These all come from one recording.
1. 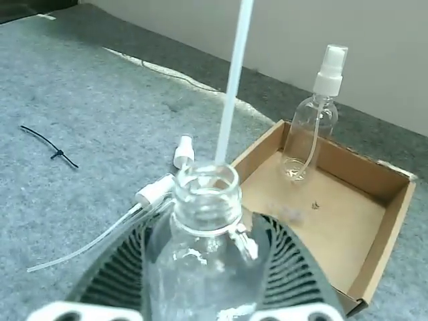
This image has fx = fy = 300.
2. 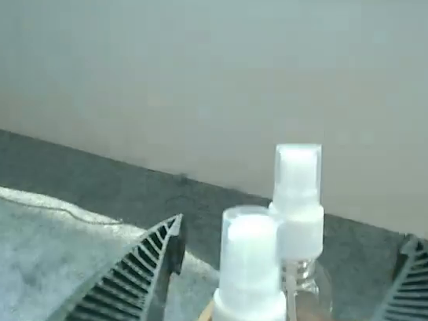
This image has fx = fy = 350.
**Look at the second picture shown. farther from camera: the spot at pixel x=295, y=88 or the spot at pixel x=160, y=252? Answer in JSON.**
{"answer": "spot at pixel x=295, y=88"}

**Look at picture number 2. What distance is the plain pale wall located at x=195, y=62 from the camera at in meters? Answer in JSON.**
{"answer_m": 0.336}

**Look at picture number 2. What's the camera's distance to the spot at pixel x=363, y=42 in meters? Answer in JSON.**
{"answer_m": 0.269}

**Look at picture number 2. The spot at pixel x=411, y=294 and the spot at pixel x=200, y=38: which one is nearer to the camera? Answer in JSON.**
{"answer": "spot at pixel x=411, y=294"}

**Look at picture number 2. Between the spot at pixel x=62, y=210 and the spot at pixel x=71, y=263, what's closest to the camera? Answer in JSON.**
{"answer": "spot at pixel x=71, y=263"}

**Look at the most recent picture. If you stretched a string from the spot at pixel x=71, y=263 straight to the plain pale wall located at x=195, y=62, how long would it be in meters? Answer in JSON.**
{"answer_m": 0.206}

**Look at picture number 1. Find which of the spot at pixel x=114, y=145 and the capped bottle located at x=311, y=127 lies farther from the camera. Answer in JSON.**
{"answer": "spot at pixel x=114, y=145"}

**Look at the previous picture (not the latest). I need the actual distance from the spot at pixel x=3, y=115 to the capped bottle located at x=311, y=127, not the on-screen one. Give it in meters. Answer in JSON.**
{"answer_m": 0.379}

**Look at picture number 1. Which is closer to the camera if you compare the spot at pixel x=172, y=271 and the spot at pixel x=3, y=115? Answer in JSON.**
{"answer": "spot at pixel x=172, y=271"}

